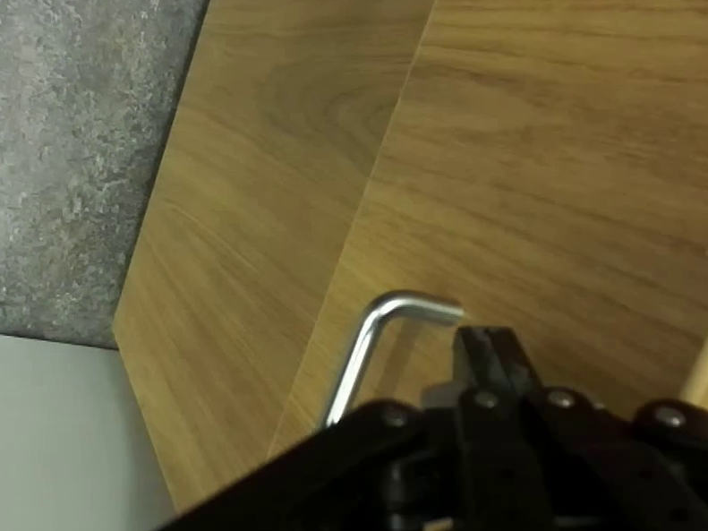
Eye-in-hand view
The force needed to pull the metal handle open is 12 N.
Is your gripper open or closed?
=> It looks closed.
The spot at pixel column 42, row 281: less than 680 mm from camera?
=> no
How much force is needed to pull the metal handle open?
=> 12 N
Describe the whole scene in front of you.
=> Your dark gripper reaches in from the bottom of the view, next to a shiny metal bar handle on a wood-grain panel. A thin seam separates that panel from another wood-grain panel to its left. Beyond them on the left are a mottled grey surface and a plain pale grey surface.
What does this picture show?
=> It shows your black gripper beside a silver bar handle on a wood-grain cupboard front, with grey surfaces off to the left.
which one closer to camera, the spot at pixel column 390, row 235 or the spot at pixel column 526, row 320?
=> The spot at pixel column 526, row 320 sits closer.
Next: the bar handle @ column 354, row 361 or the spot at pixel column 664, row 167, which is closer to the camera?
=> The spot at pixel column 664, row 167 sits closer.
